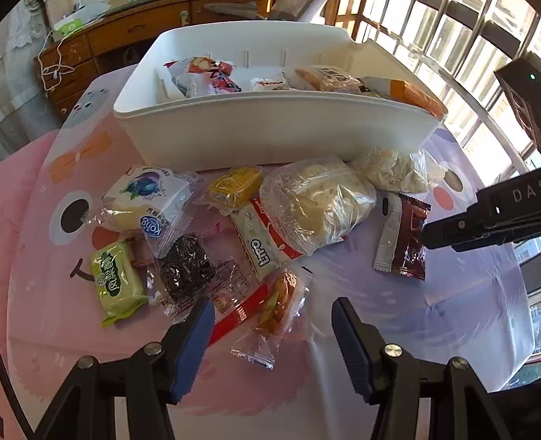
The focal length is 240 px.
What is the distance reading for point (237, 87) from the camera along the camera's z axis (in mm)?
250

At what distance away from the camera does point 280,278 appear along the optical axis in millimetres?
164

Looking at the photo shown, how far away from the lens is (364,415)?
5.03 inches

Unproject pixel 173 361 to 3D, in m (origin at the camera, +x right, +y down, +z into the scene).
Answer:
(-0.032, 0.046, 0.065)

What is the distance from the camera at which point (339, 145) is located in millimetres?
216

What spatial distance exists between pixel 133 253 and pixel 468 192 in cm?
39.4

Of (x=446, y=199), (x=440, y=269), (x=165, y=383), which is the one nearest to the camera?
(x=165, y=383)

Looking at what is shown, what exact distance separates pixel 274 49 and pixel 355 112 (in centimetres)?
23.9

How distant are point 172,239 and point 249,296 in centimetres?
6.7

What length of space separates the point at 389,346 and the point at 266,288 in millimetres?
105

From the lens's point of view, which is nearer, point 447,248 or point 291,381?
point 291,381

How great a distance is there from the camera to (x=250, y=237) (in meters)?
0.18

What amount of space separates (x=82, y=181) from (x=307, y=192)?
250 mm

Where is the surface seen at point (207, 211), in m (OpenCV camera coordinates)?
(-0.048, -0.007, 0.182)

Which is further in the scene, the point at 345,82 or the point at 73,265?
the point at 345,82

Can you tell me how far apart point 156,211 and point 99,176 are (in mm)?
139

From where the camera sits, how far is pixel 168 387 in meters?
0.06

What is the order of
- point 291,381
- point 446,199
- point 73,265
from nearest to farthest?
1. point 291,381
2. point 73,265
3. point 446,199

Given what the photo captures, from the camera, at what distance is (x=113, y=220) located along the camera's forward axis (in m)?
0.16

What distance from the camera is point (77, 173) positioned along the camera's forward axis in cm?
22.3

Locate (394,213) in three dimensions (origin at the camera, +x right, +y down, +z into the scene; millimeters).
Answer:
(109, -7, 195)

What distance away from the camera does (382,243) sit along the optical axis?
0.19 metres

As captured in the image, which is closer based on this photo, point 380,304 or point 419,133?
point 380,304
